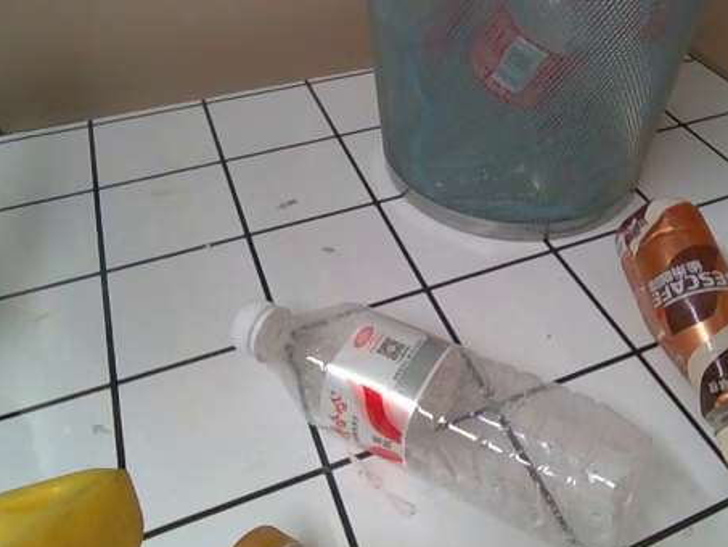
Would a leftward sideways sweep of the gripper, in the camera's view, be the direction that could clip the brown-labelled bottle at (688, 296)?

No

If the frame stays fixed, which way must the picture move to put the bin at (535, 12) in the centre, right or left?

Left

